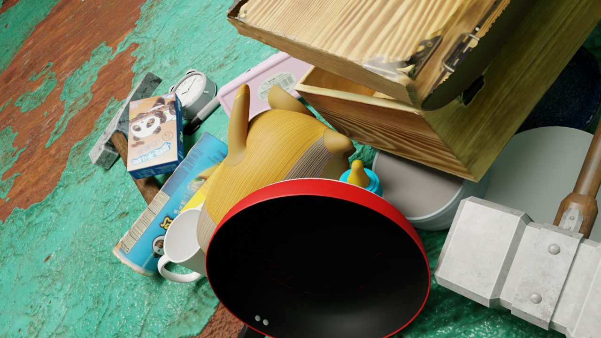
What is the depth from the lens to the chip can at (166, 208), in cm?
67.0
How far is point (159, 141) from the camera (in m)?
0.735
